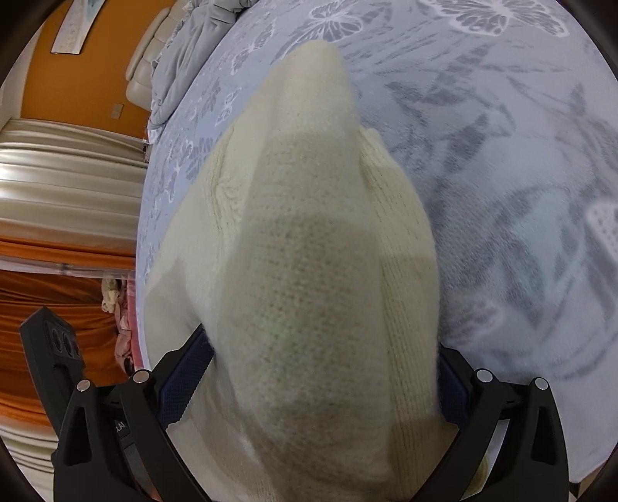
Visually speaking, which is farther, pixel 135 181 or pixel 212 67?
pixel 135 181

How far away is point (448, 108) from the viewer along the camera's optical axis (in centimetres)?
8.7

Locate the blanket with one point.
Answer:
(522, 193)

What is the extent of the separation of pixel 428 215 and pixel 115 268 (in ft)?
5.383

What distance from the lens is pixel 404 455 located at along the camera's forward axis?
0.063 meters

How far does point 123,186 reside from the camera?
4.431ft

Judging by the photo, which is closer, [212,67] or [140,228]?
[212,67]

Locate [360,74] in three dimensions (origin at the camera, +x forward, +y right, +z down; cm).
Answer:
(12.6, 3.4, -12.7)

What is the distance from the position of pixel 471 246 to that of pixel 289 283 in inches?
2.88

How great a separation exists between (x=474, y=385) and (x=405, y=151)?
106 millimetres

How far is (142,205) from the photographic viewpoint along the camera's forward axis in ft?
2.581

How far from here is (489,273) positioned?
0.244ft

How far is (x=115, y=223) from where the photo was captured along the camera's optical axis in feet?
4.042

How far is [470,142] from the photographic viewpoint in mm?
81

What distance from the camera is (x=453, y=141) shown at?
0.086 meters

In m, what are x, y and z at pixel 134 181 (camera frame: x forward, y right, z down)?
(1.449, -1.408, -0.623)

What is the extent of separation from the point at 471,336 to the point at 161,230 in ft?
1.712

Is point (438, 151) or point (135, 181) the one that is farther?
point (135, 181)

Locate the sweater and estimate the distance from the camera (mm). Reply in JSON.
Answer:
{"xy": [309, 251], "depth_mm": 63}
